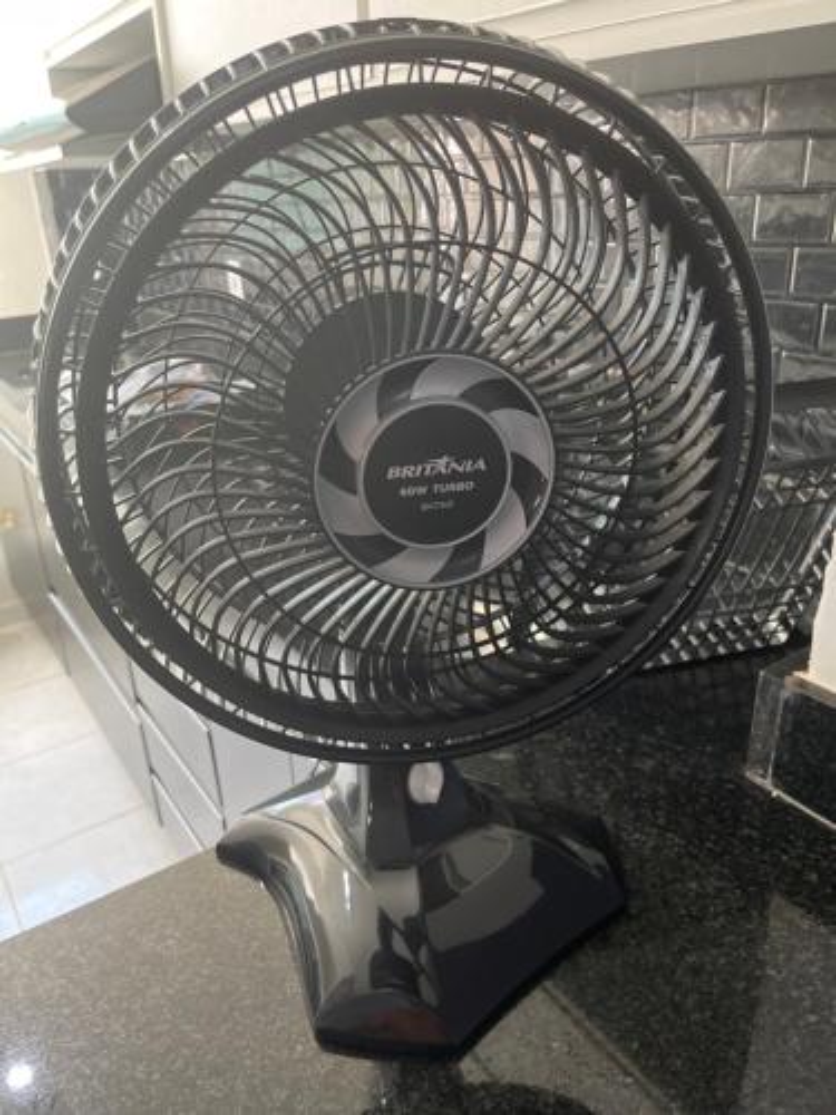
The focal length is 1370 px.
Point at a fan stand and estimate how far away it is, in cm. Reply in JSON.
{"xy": [422, 897], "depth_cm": 73.9}
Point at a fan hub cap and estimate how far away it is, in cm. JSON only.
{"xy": [433, 471], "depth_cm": 60.0}
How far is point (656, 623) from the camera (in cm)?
68.4
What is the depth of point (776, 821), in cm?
85.5
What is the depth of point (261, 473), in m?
0.59
